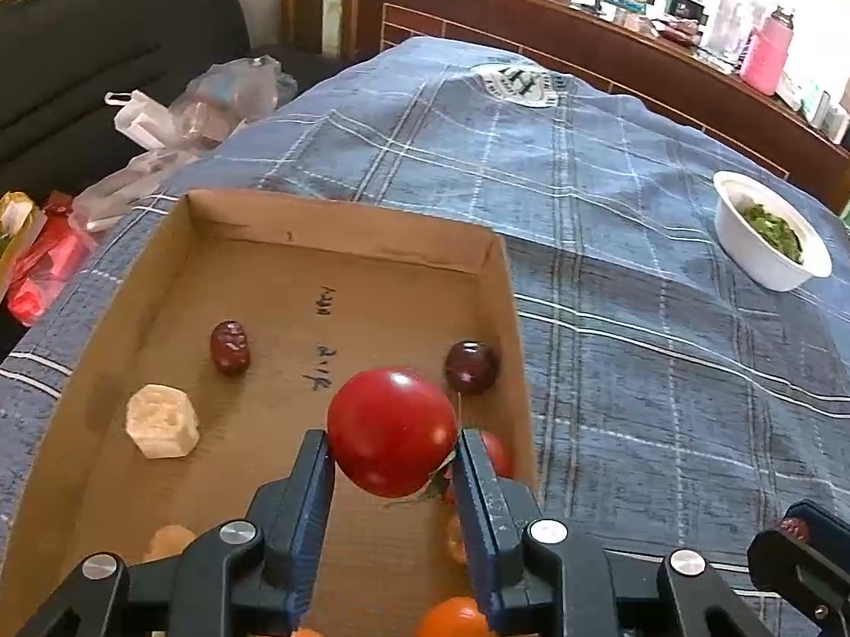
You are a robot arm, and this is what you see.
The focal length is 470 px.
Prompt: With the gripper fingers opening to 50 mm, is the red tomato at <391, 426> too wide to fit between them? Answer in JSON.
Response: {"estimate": false}

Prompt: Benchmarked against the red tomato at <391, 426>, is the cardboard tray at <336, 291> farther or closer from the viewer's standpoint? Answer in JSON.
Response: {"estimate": "farther"}

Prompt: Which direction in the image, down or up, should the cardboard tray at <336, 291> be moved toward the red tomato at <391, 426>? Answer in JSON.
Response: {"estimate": "down"}

